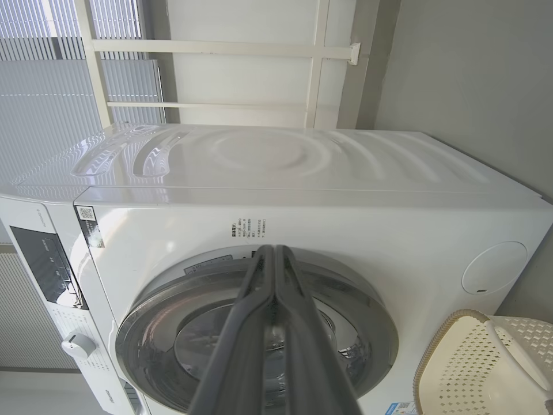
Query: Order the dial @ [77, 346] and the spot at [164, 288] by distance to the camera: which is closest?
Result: The spot at [164, 288].
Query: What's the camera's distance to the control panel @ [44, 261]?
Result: About 38.4 cm.
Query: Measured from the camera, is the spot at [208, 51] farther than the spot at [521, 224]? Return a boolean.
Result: True
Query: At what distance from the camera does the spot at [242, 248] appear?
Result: About 38.8 cm.
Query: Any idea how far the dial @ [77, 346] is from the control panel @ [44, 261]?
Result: About 17.5 cm.
